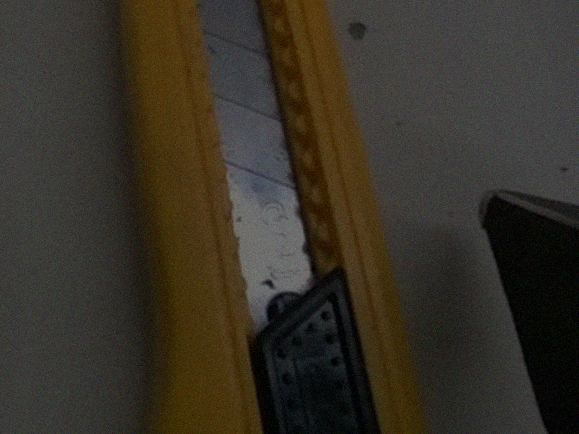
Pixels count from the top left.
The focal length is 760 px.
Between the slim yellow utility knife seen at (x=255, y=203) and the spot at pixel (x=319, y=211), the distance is 8 millimetres.
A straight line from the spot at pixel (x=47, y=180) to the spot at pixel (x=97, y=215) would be 8 millimetres long.
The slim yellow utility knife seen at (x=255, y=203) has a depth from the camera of 93 millimetres.
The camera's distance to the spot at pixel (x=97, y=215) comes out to 96 millimetres.
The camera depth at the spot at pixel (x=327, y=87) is 98 millimetres.
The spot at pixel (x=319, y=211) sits 93 millimetres from the camera.
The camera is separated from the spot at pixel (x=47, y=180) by 97 millimetres.
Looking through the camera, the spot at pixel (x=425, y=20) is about 116 millimetres away.
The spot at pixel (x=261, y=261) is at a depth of 90 millimetres.
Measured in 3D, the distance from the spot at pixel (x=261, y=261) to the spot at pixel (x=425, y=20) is 49 millimetres.
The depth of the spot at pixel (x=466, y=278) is 105 millimetres.
